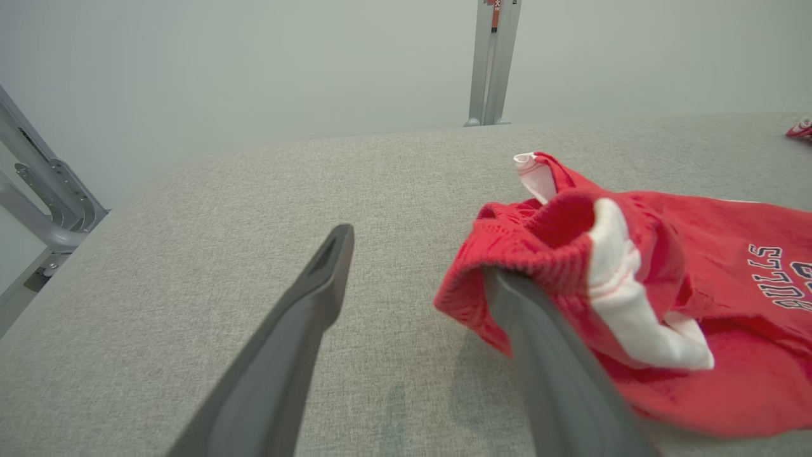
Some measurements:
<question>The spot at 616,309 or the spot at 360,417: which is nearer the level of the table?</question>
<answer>The spot at 360,417.</answer>
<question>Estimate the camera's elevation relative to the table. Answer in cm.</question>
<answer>18.9cm.</answer>
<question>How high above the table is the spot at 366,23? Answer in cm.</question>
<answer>5.9cm.</answer>
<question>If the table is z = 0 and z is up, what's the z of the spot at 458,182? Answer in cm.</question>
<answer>0.0cm.</answer>
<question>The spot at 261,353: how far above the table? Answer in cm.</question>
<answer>12.8cm.</answer>
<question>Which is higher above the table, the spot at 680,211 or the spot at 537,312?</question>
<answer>The spot at 537,312.</answer>
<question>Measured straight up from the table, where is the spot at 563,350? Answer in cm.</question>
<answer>12.1cm.</answer>
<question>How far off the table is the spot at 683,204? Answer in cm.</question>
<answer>1.8cm.</answer>
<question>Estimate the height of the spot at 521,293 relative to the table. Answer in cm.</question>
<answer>11.8cm.</answer>
